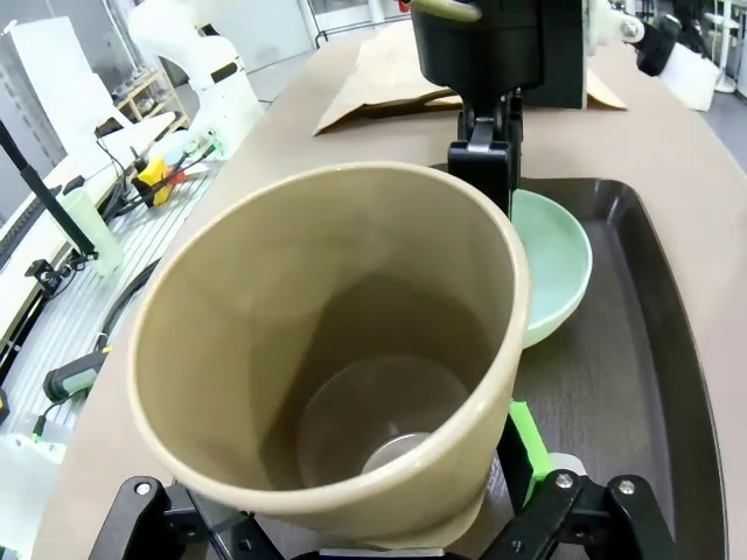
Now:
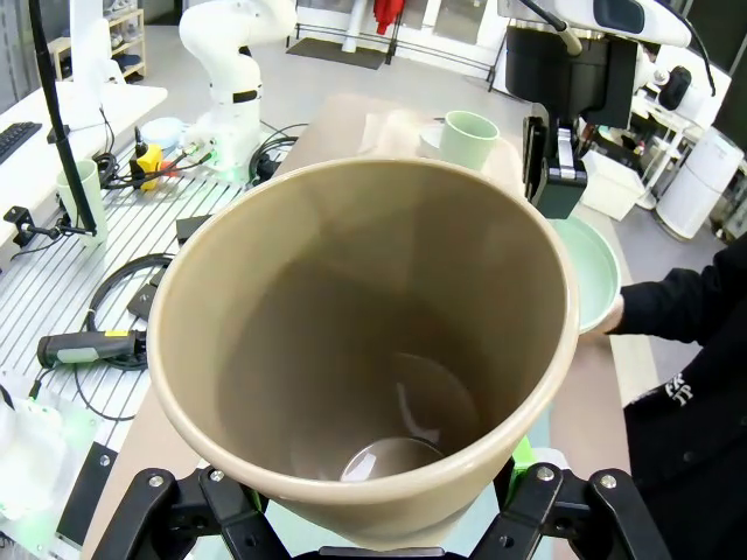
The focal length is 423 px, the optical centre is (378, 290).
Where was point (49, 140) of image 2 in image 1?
[64, 194]
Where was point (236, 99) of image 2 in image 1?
[216, 79]
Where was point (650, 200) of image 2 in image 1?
[729, 82]
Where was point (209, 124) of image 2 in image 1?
[203, 116]
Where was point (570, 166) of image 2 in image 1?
moved
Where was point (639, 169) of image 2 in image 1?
[707, 54]
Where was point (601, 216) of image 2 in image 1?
[690, 111]
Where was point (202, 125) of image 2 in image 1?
[199, 121]
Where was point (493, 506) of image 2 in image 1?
hidden
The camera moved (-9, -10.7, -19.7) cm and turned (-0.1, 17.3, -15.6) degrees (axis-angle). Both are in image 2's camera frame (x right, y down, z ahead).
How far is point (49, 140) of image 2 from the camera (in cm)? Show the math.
Same point in image 1: (64, 194)
Lens distortion: too large to triangulate
Depth ≈ 79.7 cm
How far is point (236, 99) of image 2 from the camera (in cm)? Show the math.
Same point in image 1: (216, 79)
Lens distortion: too large to triangulate
Depth ≈ 80.5 cm
